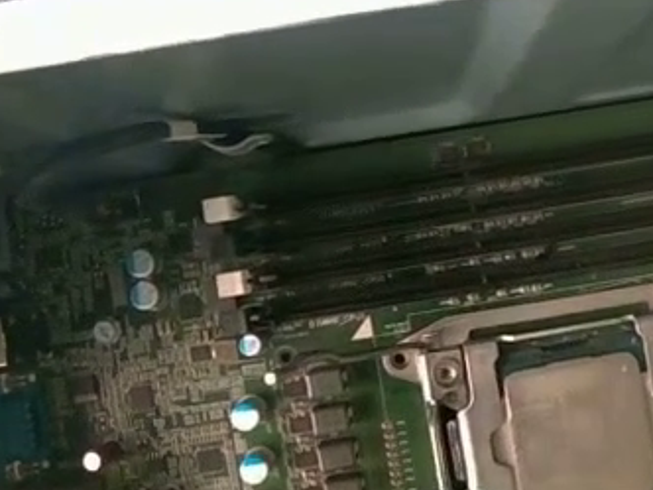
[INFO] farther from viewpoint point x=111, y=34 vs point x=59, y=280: Point x=59, y=280
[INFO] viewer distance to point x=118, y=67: 13.6 centimeters
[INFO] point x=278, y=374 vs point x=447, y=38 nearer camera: Point x=447, y=38
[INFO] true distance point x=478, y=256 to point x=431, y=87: 6.1 centimeters
